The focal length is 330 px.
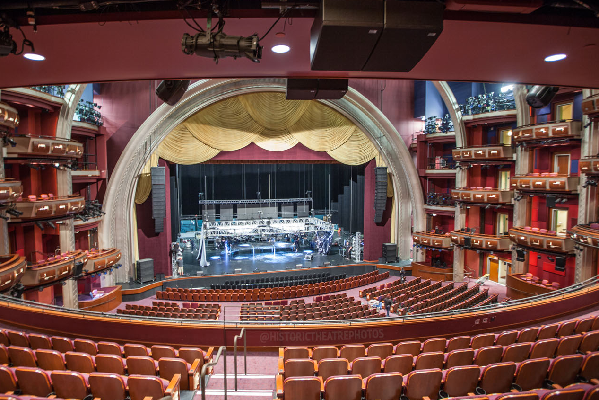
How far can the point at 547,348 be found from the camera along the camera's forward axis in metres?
4.70

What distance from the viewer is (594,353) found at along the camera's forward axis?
3993 millimetres

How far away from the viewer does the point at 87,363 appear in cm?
417

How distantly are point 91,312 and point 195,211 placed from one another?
61.0 feet

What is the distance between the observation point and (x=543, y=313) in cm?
706

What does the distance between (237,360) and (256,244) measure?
17.8 meters

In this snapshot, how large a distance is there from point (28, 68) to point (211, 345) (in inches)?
195

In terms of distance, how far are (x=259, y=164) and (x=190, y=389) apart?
61.5ft

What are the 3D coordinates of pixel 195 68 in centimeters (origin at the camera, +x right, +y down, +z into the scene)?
(-130, -164, 403)

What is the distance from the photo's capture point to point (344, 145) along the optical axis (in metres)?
20.6

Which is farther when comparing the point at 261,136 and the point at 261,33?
the point at 261,136

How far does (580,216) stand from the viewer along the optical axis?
12579 millimetres

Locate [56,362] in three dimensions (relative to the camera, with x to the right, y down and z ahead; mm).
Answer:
(-3180, 2113, 4177)

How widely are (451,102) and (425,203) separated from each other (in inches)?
234

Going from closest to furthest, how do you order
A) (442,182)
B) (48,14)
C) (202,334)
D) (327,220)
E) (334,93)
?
(48,14) < (334,93) < (202,334) < (442,182) < (327,220)

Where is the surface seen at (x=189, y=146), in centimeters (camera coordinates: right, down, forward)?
(-611, -298, 1789)

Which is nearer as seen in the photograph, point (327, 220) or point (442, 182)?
point (442, 182)

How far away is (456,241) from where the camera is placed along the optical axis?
55.4 feet

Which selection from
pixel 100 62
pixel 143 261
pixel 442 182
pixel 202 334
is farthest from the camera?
pixel 442 182

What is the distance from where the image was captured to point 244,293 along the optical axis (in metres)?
14.6

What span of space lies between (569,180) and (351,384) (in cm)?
1312

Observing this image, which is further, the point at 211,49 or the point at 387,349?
the point at 387,349

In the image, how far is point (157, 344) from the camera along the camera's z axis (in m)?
5.95
